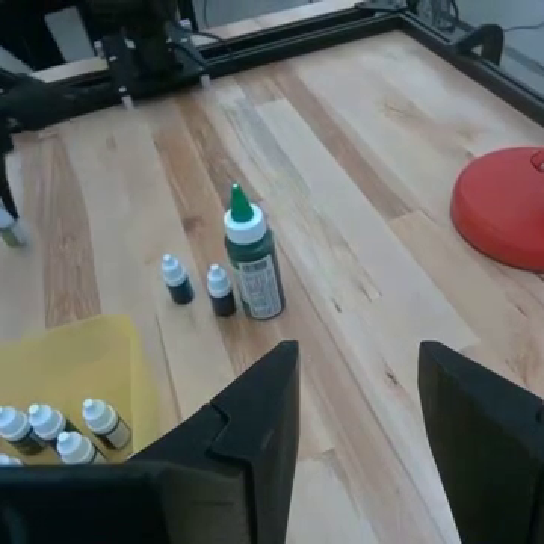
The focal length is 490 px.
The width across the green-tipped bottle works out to 32 mm.
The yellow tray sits 331 mm from the camera.
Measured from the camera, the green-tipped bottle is 332 mm away.
